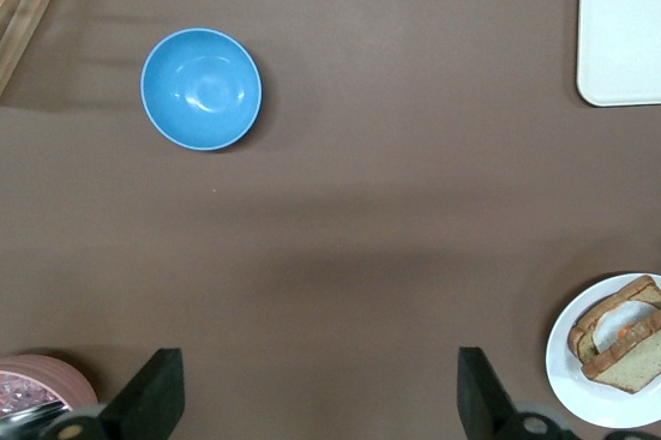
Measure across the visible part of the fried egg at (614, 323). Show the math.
Actual size: about 7.7 cm
Edges: (594, 340), (642, 302)
Apparent size = sqrt((642 - 594)^2 + (340 - 302)^2) = 61 px
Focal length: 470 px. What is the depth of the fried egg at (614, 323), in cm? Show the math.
Depth = focal length * actual size / apparent size = 470 * 7.7 / 61 = 59.3 cm
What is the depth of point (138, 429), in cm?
11.9
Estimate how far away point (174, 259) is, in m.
0.61
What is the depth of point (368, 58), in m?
0.57
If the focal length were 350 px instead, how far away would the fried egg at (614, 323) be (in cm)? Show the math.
Depth = focal length * actual size / apparent size = 350 * 7.7 / 61 = 44.2 cm
